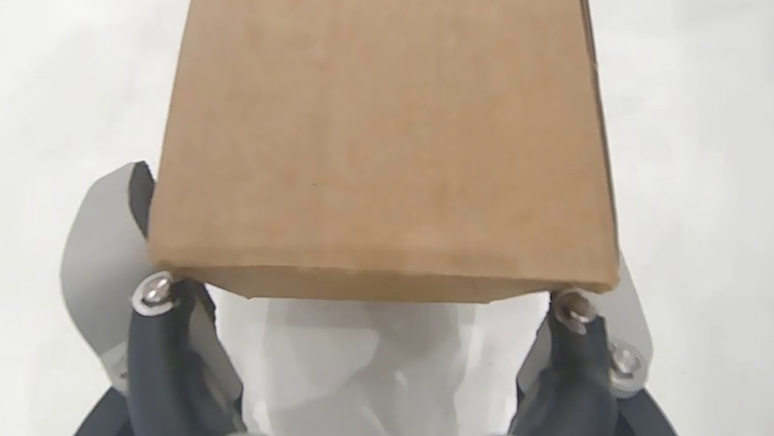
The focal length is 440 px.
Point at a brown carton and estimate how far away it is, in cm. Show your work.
Location: (384, 119)
Endpoints: (178, 62), (595, 76)
Apparent size = √((595 - 178)² + (76 - 62)²) = 417 px
Physical size ≈ 8.9 cm
Distance from the camera = focal length × physical size / apparent size = 440 × 8.9 / 417 = 9.4 cm
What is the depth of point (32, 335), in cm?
15.5
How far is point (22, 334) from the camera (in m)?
0.155
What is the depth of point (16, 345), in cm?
15.3
